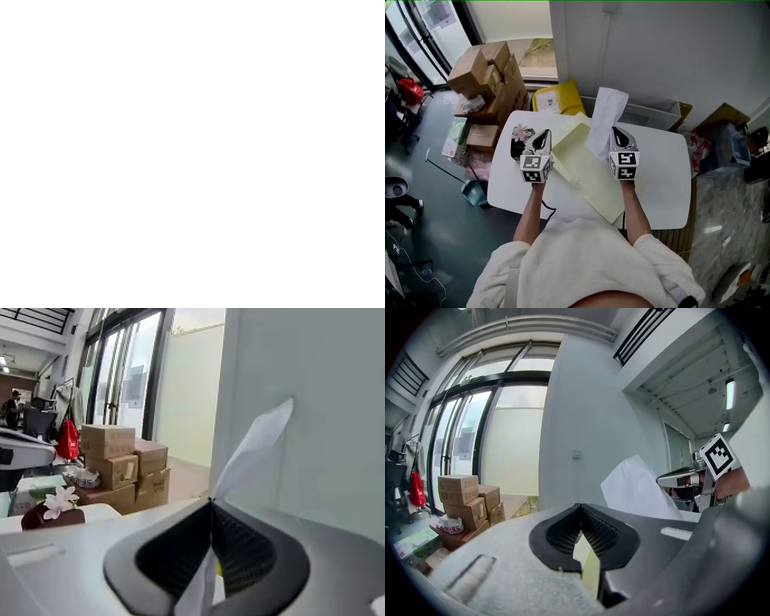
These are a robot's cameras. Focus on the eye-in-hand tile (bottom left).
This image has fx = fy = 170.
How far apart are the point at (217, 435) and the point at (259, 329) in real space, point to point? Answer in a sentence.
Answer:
The direct distance between the point at (217, 435) and the point at (259, 329) works out to 24.9 inches.
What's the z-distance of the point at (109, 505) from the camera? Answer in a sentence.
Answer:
From the viewpoint of this photo, the point at (109, 505) is 37.2 inches away.
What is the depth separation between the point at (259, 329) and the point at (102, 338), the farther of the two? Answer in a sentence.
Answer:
The front-to-back separation from the point at (259, 329) back to the point at (102, 338) is 61.8 inches.
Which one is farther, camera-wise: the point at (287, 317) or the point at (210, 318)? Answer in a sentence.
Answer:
Ranking the point at (287, 317) and the point at (210, 318) by depth, the farther comes out as the point at (210, 318).
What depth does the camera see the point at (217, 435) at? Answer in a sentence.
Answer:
The z-distance from the camera to the point at (217, 435) is 35.4 inches.
